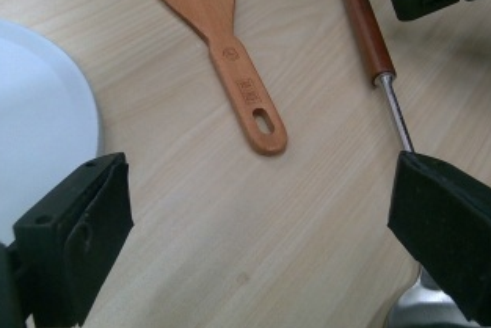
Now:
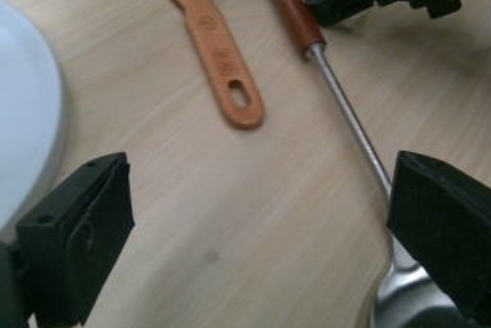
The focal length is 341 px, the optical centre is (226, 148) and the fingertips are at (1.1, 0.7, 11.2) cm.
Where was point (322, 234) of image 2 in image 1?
[346, 255]
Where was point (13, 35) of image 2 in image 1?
[50, 67]
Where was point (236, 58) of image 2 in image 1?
[258, 88]
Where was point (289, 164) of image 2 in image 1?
[312, 188]
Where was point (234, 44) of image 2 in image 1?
[256, 74]
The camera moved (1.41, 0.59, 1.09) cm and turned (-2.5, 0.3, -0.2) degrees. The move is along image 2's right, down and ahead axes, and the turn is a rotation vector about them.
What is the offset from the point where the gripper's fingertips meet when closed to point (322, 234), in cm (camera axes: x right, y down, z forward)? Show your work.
Match in image 1: (346, 255)
Lens distortion: small
With the camera's turn undone = (346, 255) rotated by (2.5, -0.3, 0.2) degrees = (342, 239)
Disparity in x = 342 − 322 = 20 px
Pixels from centre = 342 − 226 = 116 px
Depth = (focal length × move right − pixels from centre × move ahead) ÷ disparity = (341 × 1.41 − 116 × 1.09) ÷ 20 = (480.81 − 126.44) ÷ 20 = 354.37 ÷ 20 = 17.7 cm
Right of the camera = (x − centre x) × depth ÷ focal length = (322 − 226) × 17.7 ÷ 341 = 5.0 cm
Down from the camera = (y − centre y) × depth ÷ focal length = (234 − 148) × 17.7 ÷ 341 = 4.5 cm
From the fingertips = (right, down, depth) − fingertips = (5.0, 4.5, 17.7) − (1.1, 0.7, 11.2) = (3.9, 3.8, 6.5) cm
If I closed now, would that point be between the fingertips? no
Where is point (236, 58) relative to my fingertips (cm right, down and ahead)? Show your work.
Match in image 1: (258, 88)
Lens distortion: small
With the camera's turn undone = (258, 88) rotated by (2.5, -0.3, 0.2) degrees = (257, 73)
Disparity in x = 257 − 236 = 21 px
Pixels from centre = 257 − 226 = 31 px
Depth = (focal length × move right − pixels from centre × move ahead) ÷ disparity = (341 × 1.41 − 31 × 1.09) ÷ 21 = (480.81 − 33.79) ÷ 21 = 447.02 ÷ 21 = 21.3 cm
Right of the camera = (x − centre x) × depth ÷ focal length = (236 − 226) × 21.3 ÷ 341 = 0.6 cm
Down from the camera = (y − centre y) × depth ÷ focal length = (58 − 148) × 21.3 ÷ 341 = -5.6 cm
From the fingertips = (right, down, depth) − fingertips = (0.6, -5.6, 21.3) − (1.1, 0.7, 11.2) = (-0.5, -6.3, 10.1) cm
If I closed now, would that point be between the fingertips? no
